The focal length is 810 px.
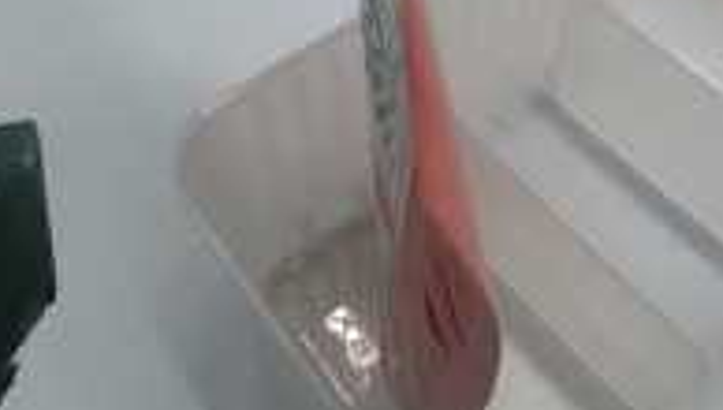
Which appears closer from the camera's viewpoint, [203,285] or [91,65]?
[203,285]

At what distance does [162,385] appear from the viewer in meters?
0.289

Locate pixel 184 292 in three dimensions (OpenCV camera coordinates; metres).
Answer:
(-0.066, 0.032, 0.307)

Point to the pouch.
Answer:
[408, 165]

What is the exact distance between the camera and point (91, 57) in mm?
372

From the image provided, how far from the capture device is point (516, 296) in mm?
298

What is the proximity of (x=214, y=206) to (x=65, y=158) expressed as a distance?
0.410 feet

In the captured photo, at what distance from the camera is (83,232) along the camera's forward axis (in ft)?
1.058

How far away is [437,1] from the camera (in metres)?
0.268

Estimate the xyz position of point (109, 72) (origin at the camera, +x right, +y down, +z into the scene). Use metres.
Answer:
(-0.116, -0.061, 0.367)

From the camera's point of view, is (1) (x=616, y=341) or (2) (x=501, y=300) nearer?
(1) (x=616, y=341)

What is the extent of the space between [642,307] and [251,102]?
12.5 cm

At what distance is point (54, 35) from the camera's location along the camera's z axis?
38.1 cm

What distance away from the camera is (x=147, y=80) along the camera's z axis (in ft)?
1.192

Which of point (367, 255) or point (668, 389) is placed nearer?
point (668, 389)

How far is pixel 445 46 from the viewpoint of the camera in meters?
0.287

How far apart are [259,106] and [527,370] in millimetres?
129

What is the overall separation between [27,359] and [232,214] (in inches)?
3.84
